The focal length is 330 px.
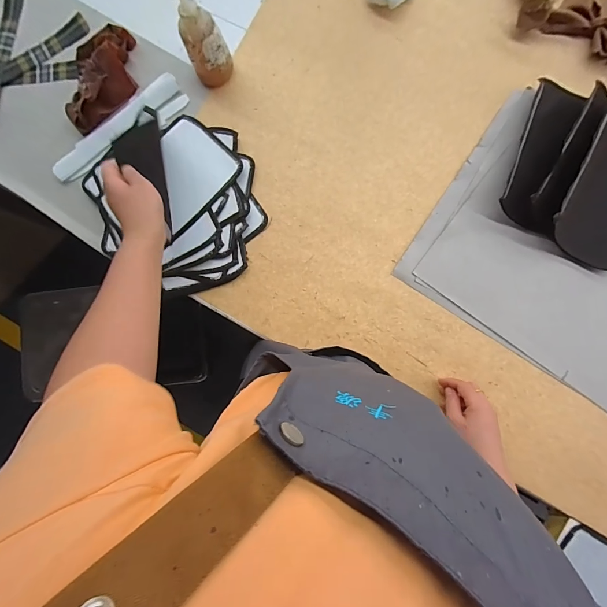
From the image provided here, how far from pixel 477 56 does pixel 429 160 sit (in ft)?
0.618

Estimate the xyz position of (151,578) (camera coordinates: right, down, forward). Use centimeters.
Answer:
(-4.9, 8.9, 10.6)

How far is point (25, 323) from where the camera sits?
805mm

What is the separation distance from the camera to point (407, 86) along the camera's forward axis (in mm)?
540

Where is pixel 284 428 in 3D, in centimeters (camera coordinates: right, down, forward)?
(-1.0, 6.5, 17.2)

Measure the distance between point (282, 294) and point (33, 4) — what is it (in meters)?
0.701

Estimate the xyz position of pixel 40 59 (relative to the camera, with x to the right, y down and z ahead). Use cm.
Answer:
(-46.9, -43.5, 58.6)

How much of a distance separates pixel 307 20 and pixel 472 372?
2.102 feet

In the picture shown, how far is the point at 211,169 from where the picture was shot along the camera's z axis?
54.7cm

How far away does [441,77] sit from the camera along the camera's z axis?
0.541 m

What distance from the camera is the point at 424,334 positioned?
0.514 meters

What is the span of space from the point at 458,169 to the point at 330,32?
0.317 metres

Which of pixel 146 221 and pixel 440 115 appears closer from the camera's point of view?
pixel 146 221

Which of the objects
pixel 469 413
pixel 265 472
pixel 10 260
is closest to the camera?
pixel 265 472

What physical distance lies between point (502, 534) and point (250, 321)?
41.5 centimetres

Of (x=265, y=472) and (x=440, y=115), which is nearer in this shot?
(x=265, y=472)

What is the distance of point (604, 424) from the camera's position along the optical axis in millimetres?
476

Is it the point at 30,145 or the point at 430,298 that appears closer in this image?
the point at 430,298

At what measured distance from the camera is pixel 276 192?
549 mm

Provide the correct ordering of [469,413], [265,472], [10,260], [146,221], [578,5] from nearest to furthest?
[265,472], [146,221], [469,413], [578,5], [10,260]

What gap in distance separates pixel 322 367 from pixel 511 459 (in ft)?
1.338

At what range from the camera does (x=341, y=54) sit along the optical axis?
0.553m

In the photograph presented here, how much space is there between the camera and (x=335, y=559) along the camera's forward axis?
13.7 cm
